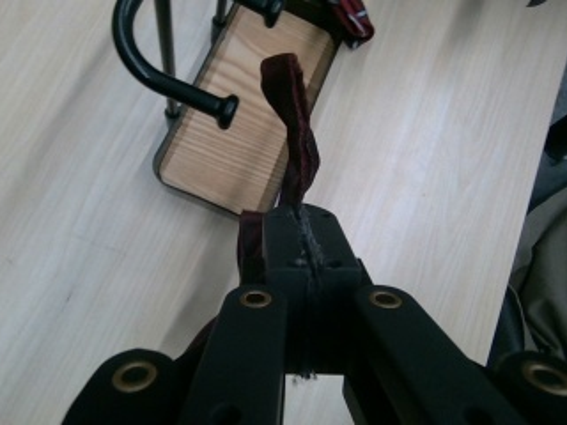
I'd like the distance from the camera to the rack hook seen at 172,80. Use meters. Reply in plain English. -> Roughly 0.137 m.
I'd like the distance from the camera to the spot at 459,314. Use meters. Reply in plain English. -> Roughly 0.345 m.
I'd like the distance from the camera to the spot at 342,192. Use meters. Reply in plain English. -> Roughly 0.343 m.
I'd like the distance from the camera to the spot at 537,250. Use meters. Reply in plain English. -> Roughly 0.442 m.
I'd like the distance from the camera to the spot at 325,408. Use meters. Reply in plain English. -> Roughly 0.310 m.
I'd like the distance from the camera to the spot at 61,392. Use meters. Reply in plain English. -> Roughly 0.275 m.
